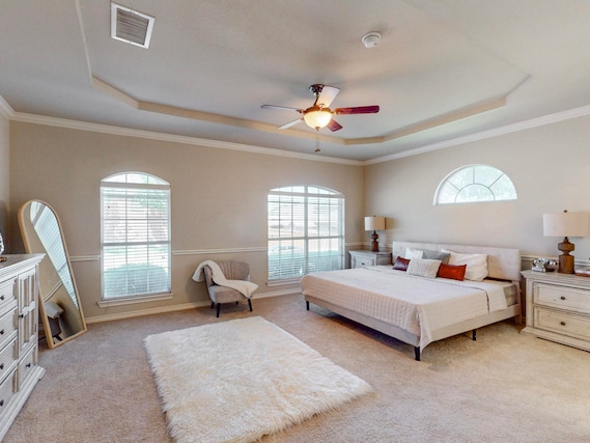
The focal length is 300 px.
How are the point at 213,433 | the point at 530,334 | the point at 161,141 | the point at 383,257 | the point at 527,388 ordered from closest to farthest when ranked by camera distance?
the point at 213,433
the point at 527,388
the point at 530,334
the point at 161,141
the point at 383,257

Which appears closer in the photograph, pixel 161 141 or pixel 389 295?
pixel 389 295

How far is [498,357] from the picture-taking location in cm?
323

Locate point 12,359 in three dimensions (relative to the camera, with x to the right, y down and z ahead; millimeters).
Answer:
(-2130, 1040, 2175)

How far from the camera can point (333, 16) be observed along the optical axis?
82.9 inches

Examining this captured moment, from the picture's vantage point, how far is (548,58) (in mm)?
2602

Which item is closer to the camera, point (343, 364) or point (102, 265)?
point (343, 364)

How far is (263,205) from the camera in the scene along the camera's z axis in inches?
219

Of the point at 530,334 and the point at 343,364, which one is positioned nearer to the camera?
the point at 343,364

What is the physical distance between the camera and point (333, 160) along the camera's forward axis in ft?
20.9

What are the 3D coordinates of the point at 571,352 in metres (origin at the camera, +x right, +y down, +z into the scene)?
(2.99, 1.41, 3.37)

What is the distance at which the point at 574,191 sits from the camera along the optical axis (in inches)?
152

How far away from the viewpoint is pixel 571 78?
2982 millimetres

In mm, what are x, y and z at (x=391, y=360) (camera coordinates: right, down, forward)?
(986, 1430, 3130)

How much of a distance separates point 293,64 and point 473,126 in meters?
3.02

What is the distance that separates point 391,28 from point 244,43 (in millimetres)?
1137

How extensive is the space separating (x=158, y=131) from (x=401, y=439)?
4.62 meters

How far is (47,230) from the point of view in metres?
3.68

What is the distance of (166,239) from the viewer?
15.3ft

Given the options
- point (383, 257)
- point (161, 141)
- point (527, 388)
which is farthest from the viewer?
point (383, 257)

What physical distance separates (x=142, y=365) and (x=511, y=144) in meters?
5.47

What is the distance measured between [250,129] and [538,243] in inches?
168

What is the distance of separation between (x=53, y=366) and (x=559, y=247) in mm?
5780
